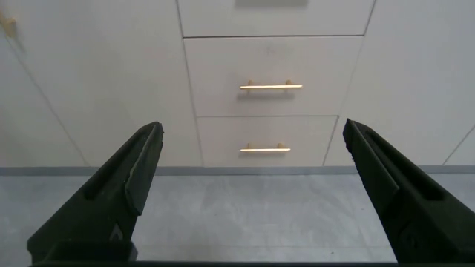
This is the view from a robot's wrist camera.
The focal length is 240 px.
the drawer at [302, 133] end-to-end length (cm) ... 43.6
